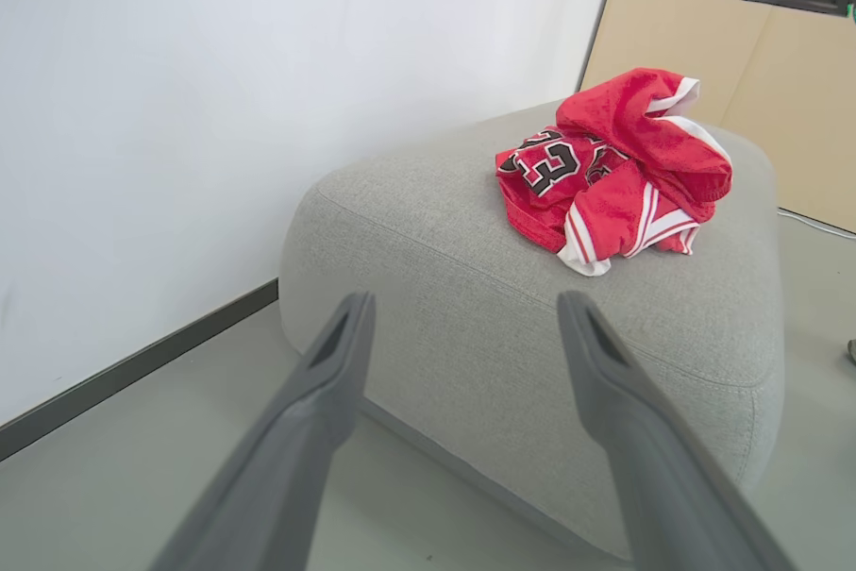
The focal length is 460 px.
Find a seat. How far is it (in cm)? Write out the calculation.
Pixel: (457, 291)
Edge pixels: (279, 280), (785, 361)
Apparent size = sqrt((785 - 279)^2 + (361 - 280)^2) = 512 px
Real size: about 51.7 cm
Distance = focal length * real size / apparent size = 460 * 51.7 / 512 = 46.4 cm
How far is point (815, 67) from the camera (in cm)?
140.2
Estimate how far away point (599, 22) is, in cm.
167.7
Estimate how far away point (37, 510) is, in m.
0.451
